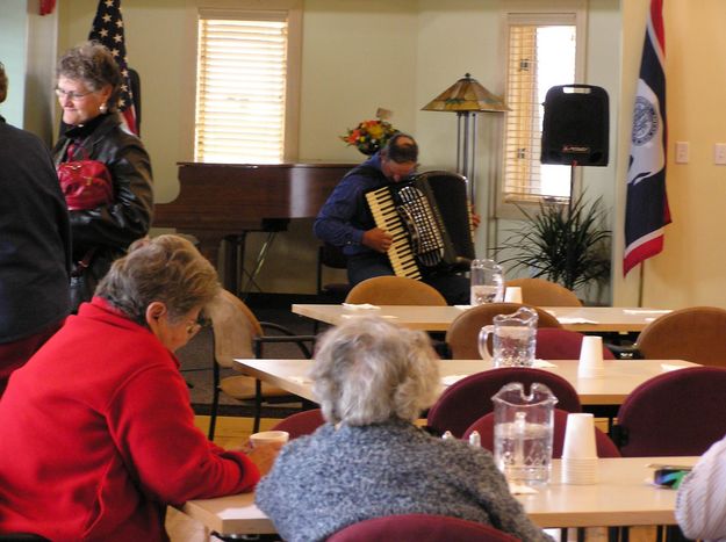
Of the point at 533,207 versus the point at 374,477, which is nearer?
the point at 374,477

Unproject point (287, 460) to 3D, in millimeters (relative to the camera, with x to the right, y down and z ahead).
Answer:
(-135, 339, 3149)

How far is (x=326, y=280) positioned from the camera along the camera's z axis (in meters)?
15.1

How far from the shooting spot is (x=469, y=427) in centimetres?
432

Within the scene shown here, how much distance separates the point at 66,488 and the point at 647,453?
76.7 inches

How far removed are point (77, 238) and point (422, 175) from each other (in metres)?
4.16

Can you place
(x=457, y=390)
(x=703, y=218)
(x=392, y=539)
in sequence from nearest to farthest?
(x=392, y=539) < (x=457, y=390) < (x=703, y=218)

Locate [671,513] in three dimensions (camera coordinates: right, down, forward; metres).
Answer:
(0.60, 0.47, 3.43)

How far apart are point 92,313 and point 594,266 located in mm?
9879

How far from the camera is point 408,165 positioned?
929 cm

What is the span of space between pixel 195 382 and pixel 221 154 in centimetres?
524

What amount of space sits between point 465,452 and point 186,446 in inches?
24.6

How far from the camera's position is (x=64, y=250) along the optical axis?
4.99 metres

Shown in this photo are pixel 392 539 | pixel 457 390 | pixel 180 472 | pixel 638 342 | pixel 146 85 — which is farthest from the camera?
pixel 146 85

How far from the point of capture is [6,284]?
15.6ft

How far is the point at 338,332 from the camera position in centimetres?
308

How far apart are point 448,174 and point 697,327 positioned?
9.69ft

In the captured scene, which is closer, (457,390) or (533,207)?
(457,390)

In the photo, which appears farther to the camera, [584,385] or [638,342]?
[638,342]

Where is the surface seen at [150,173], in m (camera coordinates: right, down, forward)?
(-0.68, -0.31, 5.63)

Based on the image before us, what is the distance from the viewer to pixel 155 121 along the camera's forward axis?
1513 centimetres

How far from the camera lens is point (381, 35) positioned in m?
15.1

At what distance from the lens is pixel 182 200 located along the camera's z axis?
12988mm
